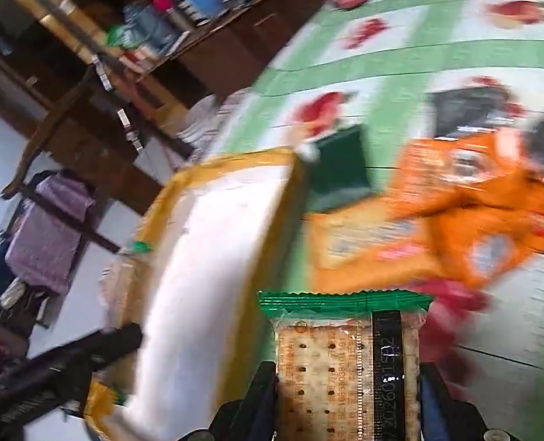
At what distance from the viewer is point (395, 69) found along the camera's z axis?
36.0 centimetres

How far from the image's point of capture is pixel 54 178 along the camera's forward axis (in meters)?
3.091

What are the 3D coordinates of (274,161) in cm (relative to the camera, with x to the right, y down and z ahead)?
(0.1, -5.7, 34.3)

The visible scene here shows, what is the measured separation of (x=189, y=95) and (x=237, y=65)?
0.614 meters

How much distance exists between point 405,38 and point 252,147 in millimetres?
237

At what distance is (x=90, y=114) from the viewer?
8.436 feet

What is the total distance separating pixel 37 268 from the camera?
2.921 m

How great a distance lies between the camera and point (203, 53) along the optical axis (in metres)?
1.547

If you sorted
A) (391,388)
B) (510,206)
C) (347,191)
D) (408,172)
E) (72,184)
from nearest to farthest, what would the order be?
(391,388) → (510,206) → (408,172) → (347,191) → (72,184)

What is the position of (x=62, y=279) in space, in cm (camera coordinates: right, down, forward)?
(-212.8, 47.6, 312.8)

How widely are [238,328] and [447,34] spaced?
1.267 ft

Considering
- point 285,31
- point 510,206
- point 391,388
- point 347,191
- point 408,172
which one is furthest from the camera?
point 285,31

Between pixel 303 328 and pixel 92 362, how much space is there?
0.144 metres

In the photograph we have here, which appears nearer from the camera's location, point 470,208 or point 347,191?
point 470,208

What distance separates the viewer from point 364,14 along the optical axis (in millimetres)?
513

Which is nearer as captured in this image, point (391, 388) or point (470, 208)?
point (391, 388)

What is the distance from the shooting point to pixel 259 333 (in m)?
0.259

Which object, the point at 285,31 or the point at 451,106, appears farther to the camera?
the point at 285,31

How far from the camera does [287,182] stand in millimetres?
294

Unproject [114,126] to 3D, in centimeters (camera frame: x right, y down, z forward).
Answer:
(-128.7, -78.2, 265.2)

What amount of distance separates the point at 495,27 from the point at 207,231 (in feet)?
1.310

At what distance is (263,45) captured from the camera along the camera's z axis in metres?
1.444

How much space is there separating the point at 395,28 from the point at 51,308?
3987 mm
